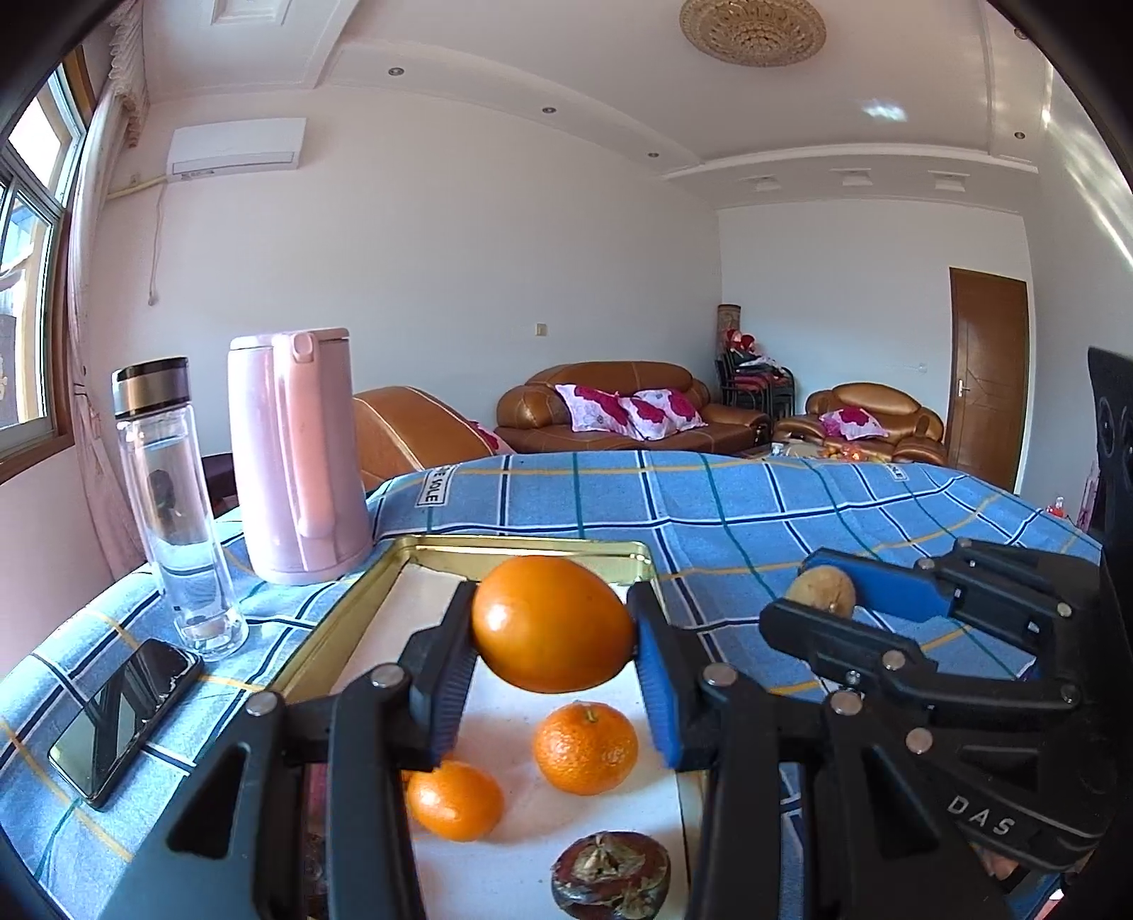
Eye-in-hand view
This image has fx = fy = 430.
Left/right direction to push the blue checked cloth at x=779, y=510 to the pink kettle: left.
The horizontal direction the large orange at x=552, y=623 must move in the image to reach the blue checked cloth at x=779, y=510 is right.
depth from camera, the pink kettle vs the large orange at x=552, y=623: farther
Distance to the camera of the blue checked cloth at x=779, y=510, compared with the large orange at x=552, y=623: farther.
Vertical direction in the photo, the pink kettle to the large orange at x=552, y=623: down.
